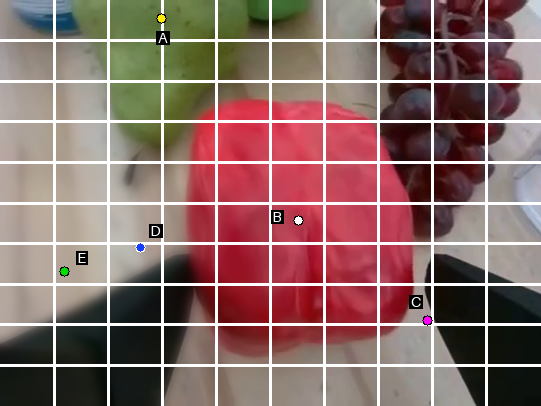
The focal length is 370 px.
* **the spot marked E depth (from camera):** 15.4 centimeters
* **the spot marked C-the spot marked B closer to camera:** the spot marked B
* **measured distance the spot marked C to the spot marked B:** 8.5 centimeters
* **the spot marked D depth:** 15.9 centimeters
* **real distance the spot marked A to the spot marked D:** 9.5 centimeters
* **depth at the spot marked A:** 14.6 centimeters
